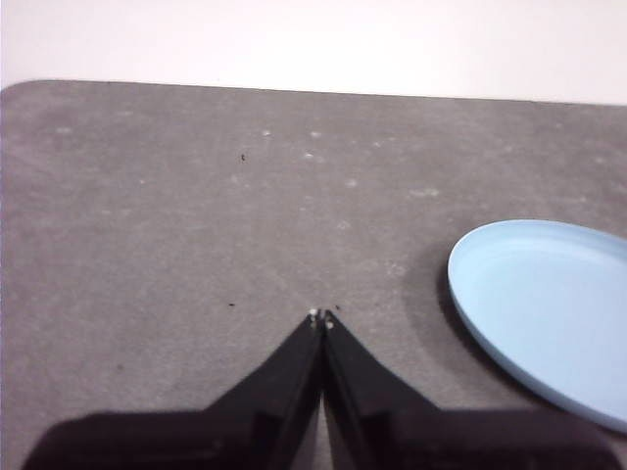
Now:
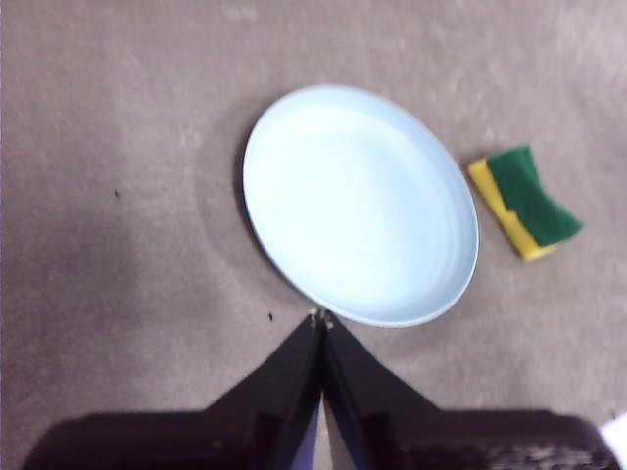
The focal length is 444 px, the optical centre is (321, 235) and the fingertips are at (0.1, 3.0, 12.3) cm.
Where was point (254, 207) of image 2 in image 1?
[466, 319]
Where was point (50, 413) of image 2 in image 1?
out of view
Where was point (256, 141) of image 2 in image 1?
[456, 264]
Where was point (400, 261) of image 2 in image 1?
out of view
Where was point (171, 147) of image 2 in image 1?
[380, 276]
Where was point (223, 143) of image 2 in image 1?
[425, 272]
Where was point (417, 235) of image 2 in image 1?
out of view
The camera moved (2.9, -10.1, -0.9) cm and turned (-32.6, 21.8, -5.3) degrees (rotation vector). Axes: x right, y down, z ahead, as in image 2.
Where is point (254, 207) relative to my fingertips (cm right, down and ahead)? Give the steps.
Match in image 1: (466, 319)
Lens distortion: small
Without the rotation = (466, 319) rotated by (32.6, -21.8, 5.3) degrees = (295, 61)
Shift in y = 61 - 207 = -146 px
Pixels from centre = 61 - 235 = -174 px
Depth = (focal length * move down - pixels from centre * move ahead) / shift = (444 * (-10.1) - (-174) * (-0.9)) / (-146) = (-4484.4 - 156.6) / (-146) = -4641 / (-146) = 31.8 cm
Right of the camera = (x - centre x) * depth / focal length = (254 - 321) * 31.8 / 444 = -4.8 cm
Down from the camera = (y - centre y) * depth / focal length = (207 - 235) * 31.8 / 444 = -2.0 cm
From the fingertips = (right, down, depth) - fingertips = (-4.8, -2.0, 31.8) - (0.1, 3.0, 12.3) = (-4.9, -5.0, 19.5) cm
Is that point where the fingertips would close? no
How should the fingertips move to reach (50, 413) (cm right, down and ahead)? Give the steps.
Match in image 1: out of view, so can't triangulate
Estimated depth ≈ 22.5 cm
Right of the camera = (x - centre x) * depth / focal length = (50 - 321) * 22.5 / 444 = -13.7 cm
Down from the camera = (y - centre y) * depth / focal length = (413 - 235) * 22.5 / 444 = 9.0 cm
From the fingertips = (right, down, depth) - fingertips = (-13.7, 9.0, 22.5) - (0.1, 3.0, 12.3) = (-13.8, 6.0, 10.2) cm
Is that point where the fingertips would close? no
